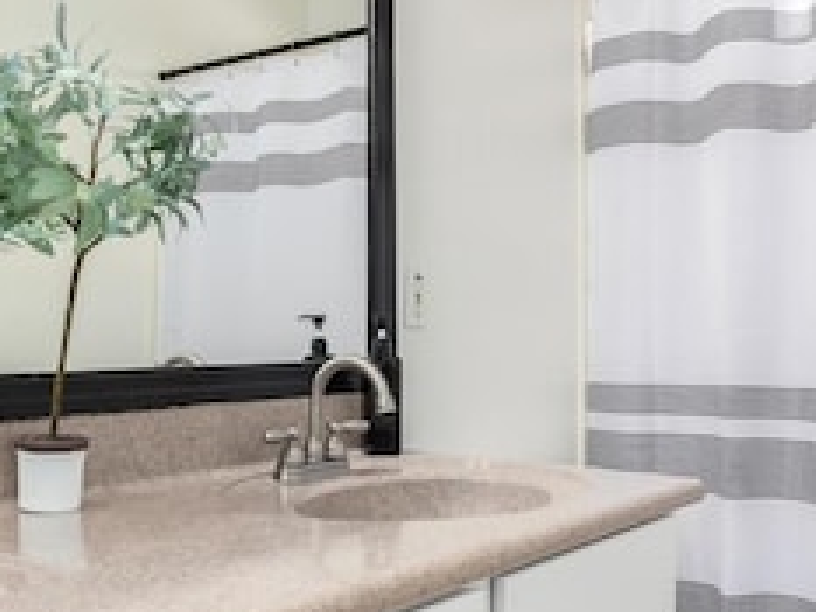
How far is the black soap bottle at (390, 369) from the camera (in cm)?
182.7
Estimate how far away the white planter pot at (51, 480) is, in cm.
121.6
